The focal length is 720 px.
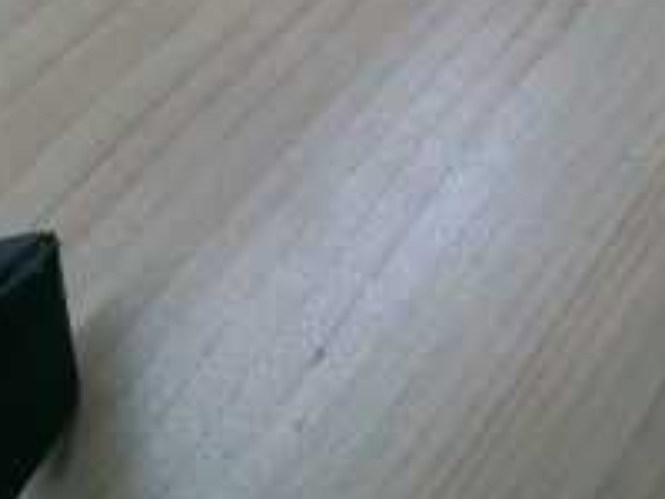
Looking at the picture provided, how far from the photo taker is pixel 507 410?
0.326ft

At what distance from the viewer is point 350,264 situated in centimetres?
10.9

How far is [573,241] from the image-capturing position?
0.109 metres

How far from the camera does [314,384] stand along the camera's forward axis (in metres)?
0.101

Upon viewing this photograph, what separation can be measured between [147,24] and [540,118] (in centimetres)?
6.9

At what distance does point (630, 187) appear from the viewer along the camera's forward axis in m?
0.113

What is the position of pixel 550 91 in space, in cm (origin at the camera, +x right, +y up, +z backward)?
(3.7, 2.6, -12.0)

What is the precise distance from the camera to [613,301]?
0.106m

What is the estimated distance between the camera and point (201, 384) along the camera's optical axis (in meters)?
0.102

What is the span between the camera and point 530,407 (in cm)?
10.0

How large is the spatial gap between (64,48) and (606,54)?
93 mm

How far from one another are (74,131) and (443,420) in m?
0.074

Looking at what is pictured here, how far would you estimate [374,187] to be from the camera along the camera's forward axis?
0.113 metres

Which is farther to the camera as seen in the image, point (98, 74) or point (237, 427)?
point (98, 74)

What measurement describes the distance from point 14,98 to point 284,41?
4.5 centimetres

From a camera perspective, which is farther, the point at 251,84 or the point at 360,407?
the point at 251,84

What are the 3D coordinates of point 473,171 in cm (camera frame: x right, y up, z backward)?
(2.3, 1.2, -11.4)

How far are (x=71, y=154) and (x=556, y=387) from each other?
0.271 feet

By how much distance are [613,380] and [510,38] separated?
0.061m

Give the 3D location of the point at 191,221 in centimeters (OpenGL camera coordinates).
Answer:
(-2.1, 0.4, -11.2)
